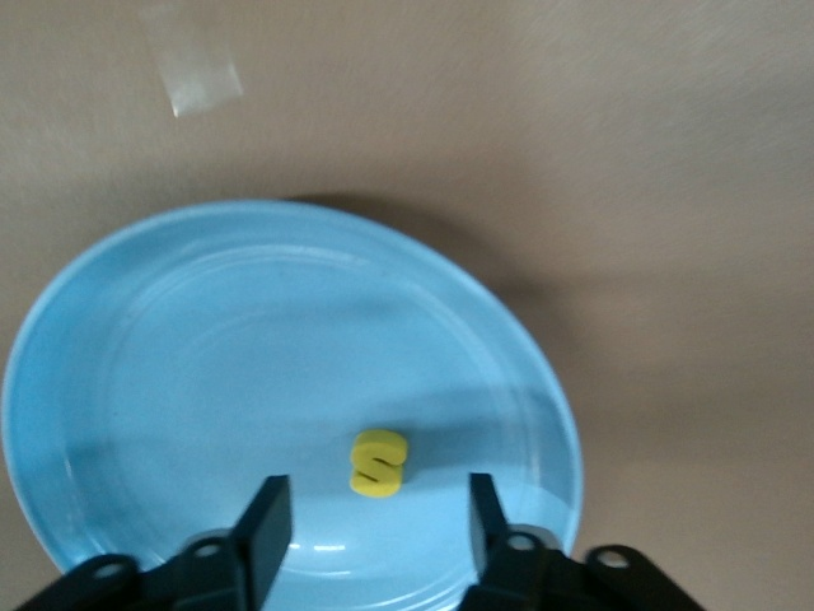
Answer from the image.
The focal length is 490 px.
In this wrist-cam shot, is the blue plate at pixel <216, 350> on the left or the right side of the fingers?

left

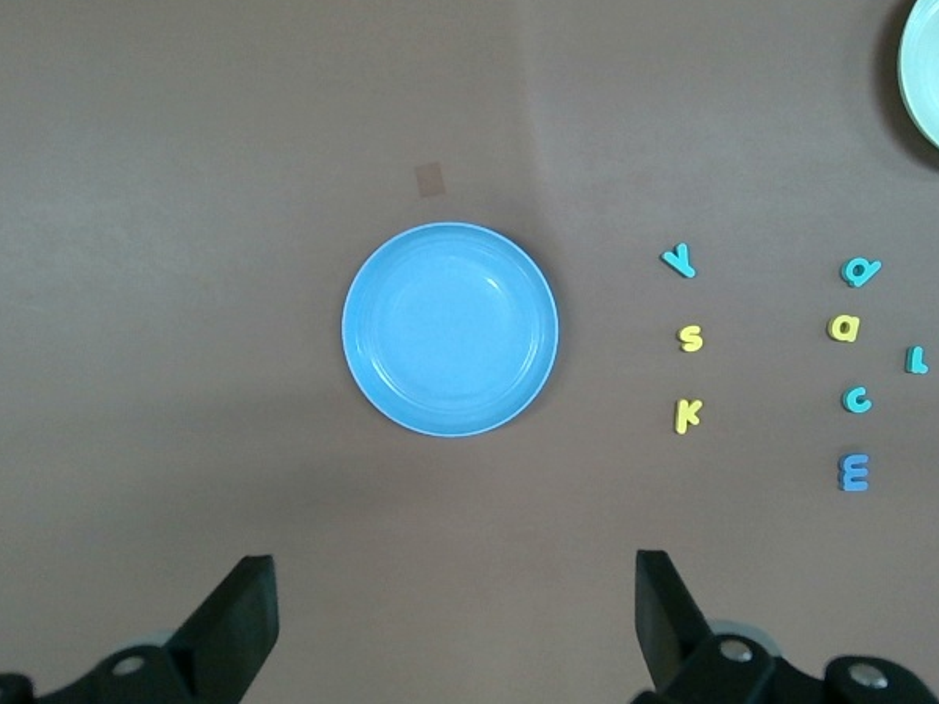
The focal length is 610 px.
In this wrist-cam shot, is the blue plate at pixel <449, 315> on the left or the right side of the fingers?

left

